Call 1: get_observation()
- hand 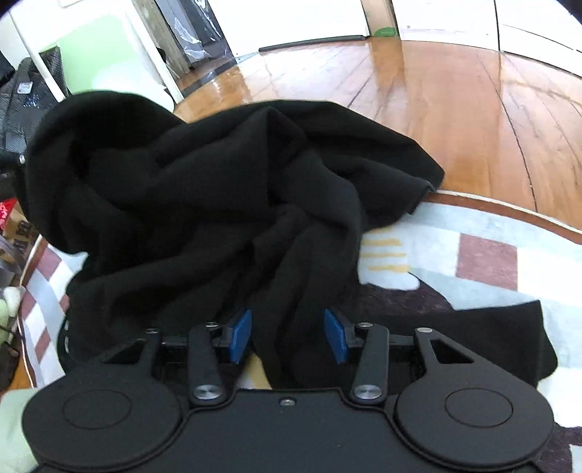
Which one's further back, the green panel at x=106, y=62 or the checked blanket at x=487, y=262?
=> the green panel
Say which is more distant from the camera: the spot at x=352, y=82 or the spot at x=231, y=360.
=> the spot at x=352, y=82
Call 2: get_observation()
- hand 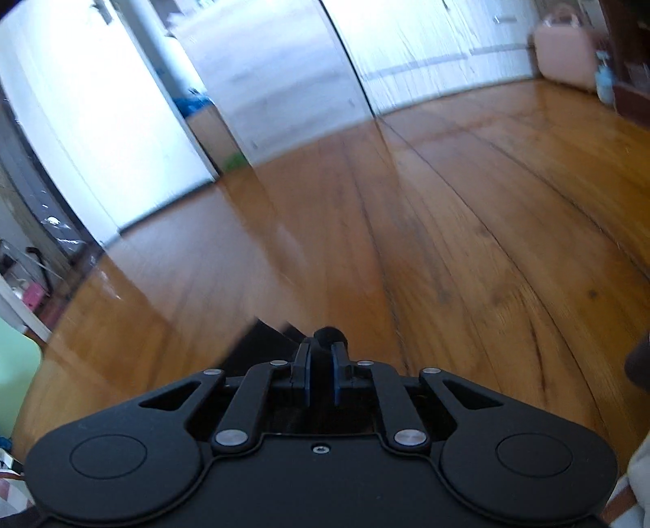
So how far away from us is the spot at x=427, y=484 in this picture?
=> around 0.043 m
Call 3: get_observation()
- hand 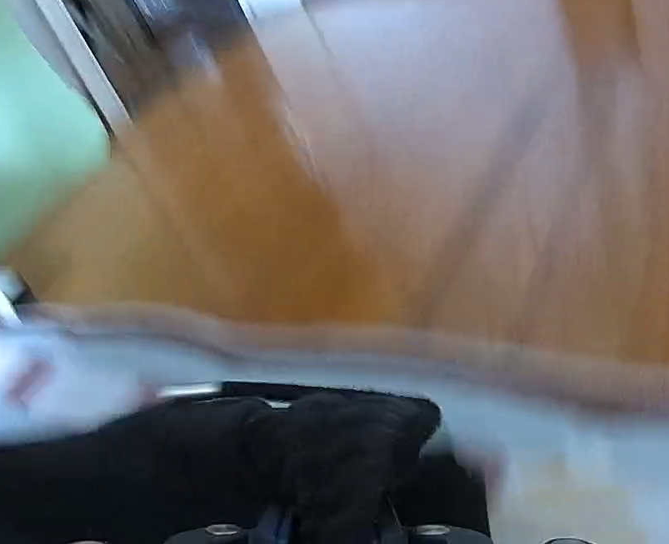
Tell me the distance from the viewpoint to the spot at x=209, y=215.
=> around 0.591 m
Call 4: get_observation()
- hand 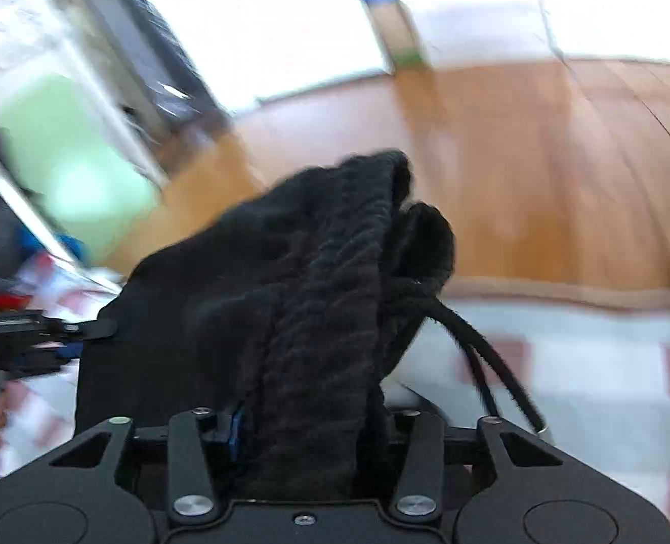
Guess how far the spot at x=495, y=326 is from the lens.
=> around 0.330 m
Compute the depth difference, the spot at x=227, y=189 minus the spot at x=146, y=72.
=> around -1.096 m
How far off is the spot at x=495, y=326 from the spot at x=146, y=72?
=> around 2.519 m
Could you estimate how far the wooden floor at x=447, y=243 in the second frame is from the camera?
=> around 0.300 m
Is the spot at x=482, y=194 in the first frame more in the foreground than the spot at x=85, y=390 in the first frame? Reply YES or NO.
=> NO
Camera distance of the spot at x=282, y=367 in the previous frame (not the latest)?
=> around 0.372 m
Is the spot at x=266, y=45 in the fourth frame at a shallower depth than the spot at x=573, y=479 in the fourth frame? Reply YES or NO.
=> NO
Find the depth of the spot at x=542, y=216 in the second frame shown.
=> around 0.261 m
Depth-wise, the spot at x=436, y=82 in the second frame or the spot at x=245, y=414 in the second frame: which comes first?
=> the spot at x=245, y=414 in the second frame
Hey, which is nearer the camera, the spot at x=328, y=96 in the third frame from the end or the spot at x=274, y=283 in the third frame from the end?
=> the spot at x=274, y=283 in the third frame from the end
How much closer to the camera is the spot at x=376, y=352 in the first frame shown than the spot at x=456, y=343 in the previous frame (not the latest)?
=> 0.261 m
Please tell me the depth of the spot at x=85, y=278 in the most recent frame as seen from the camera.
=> around 0.703 m
